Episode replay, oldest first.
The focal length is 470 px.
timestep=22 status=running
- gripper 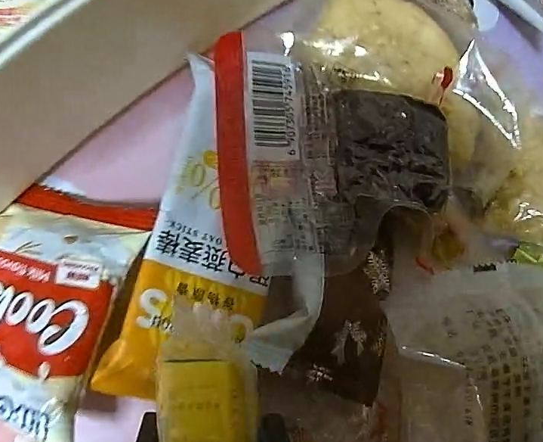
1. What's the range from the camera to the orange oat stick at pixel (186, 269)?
Approximately 13.9cm
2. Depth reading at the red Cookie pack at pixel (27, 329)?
Approximately 12.2cm
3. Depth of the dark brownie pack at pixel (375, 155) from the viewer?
Approximately 14.6cm
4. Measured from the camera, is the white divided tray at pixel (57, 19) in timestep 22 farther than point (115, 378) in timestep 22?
No
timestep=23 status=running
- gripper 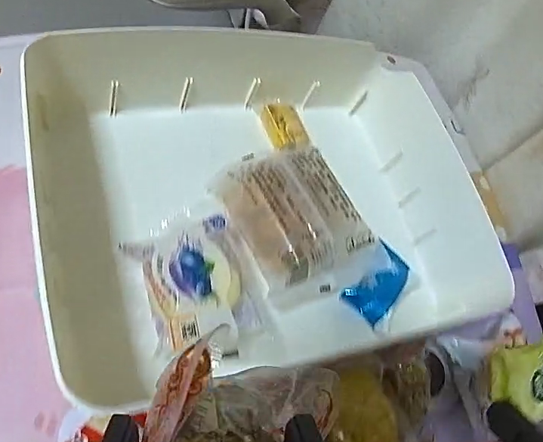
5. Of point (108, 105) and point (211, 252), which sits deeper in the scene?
Point (108, 105)
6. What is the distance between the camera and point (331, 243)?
Approximately 32.2cm
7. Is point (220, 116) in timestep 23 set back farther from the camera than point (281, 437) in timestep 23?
Yes
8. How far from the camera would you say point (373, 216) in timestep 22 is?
Approximately 14.7cm
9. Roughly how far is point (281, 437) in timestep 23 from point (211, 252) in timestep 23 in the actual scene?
Approximately 19.0cm
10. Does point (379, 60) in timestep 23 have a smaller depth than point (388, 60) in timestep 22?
No
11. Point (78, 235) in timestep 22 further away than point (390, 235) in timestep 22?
No
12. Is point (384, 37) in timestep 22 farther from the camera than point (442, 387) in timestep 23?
No
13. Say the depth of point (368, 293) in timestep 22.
Approximately 15.4cm
